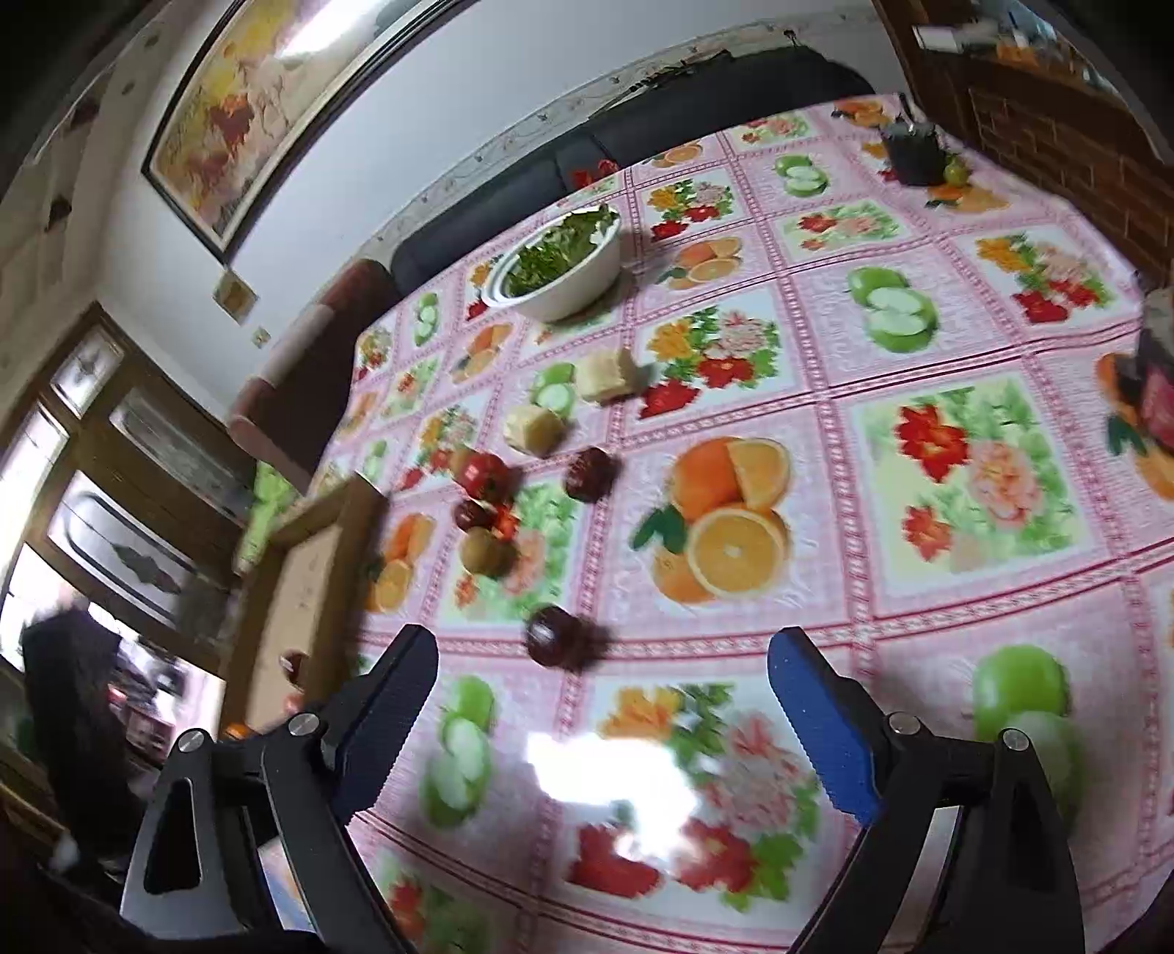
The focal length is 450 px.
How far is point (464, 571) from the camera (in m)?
0.273
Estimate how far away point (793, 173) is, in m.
0.328
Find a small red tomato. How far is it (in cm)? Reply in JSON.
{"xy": [483, 478], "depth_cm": 27.7}
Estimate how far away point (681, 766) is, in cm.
14.6
